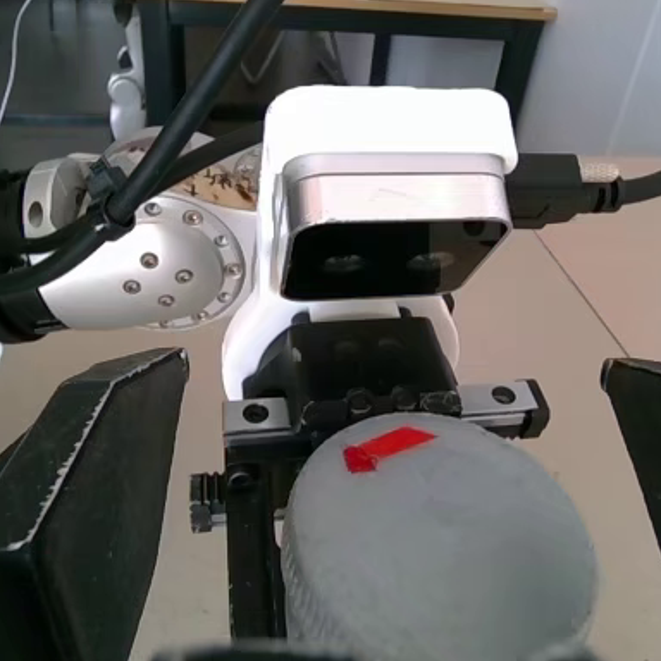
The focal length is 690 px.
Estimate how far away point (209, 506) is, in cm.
13.9
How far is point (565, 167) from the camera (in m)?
0.134
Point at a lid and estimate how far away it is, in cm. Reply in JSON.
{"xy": [438, 539], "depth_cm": 9.4}
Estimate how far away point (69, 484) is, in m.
0.064
